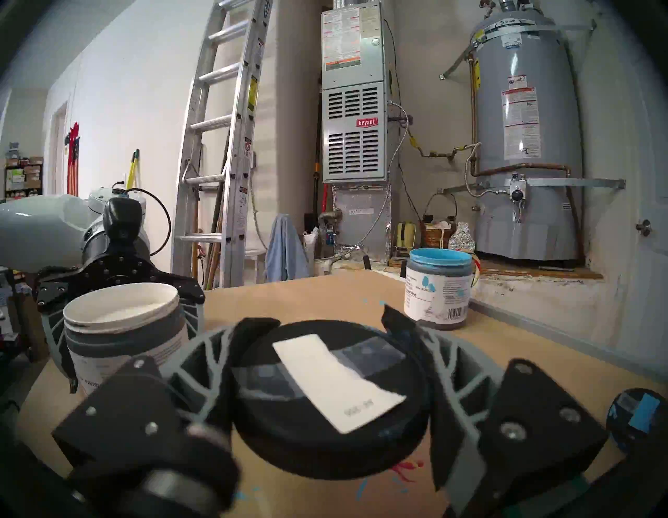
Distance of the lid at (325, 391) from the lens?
about 0.08 m
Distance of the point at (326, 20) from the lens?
about 1.26 m
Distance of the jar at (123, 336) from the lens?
about 0.11 m
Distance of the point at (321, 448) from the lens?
about 0.06 m
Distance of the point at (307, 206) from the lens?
about 1.83 m
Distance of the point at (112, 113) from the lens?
about 2.00 m
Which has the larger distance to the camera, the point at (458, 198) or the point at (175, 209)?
the point at (458, 198)
